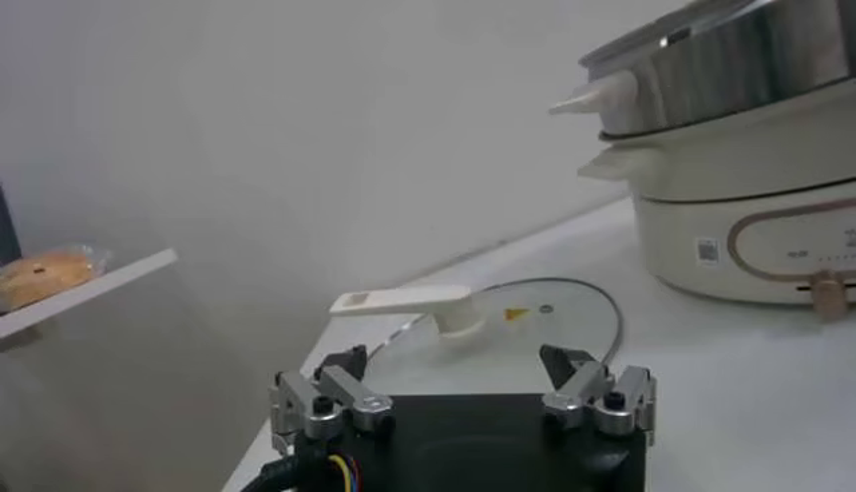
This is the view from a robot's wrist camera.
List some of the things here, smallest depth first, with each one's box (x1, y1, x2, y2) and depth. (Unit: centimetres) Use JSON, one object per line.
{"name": "white electric cooker", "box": [551, 0, 856, 320], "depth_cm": 27.1}
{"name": "white shelf", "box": [0, 249, 178, 340], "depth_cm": 41.3}
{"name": "glass pot lid", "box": [364, 278, 623, 394], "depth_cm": 42.9}
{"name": "bread in plastic bag", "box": [0, 245, 111, 310], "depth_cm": 45.0}

